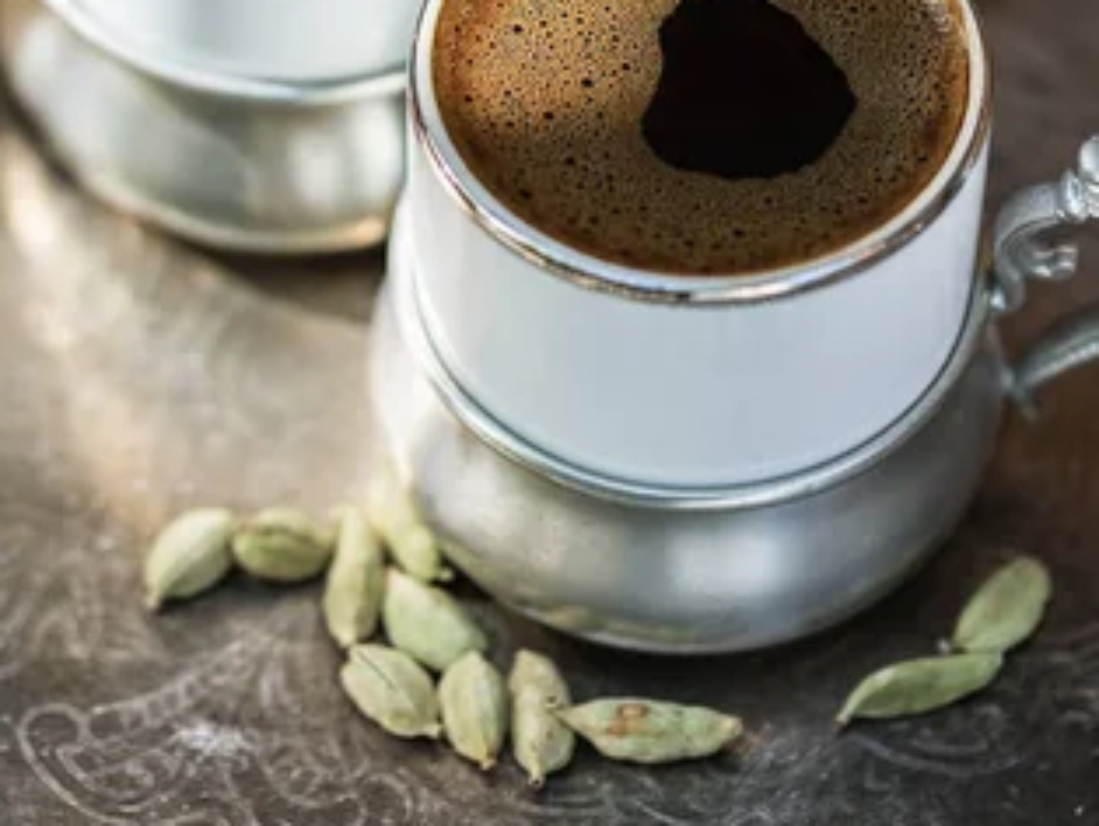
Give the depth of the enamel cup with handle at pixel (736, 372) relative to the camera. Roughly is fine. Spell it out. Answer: Forty-five centimetres.
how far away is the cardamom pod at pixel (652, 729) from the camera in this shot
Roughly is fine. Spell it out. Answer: Forty-seven centimetres.
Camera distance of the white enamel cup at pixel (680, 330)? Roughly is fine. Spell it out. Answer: Forty-four centimetres.
